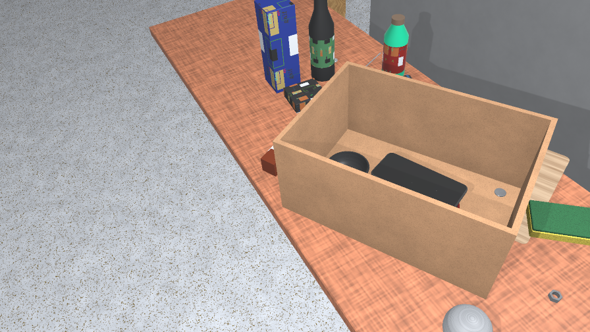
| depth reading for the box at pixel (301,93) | 41.3 inches |
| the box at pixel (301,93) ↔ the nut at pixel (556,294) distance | 25.4 inches |
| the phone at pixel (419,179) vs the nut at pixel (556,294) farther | the phone |
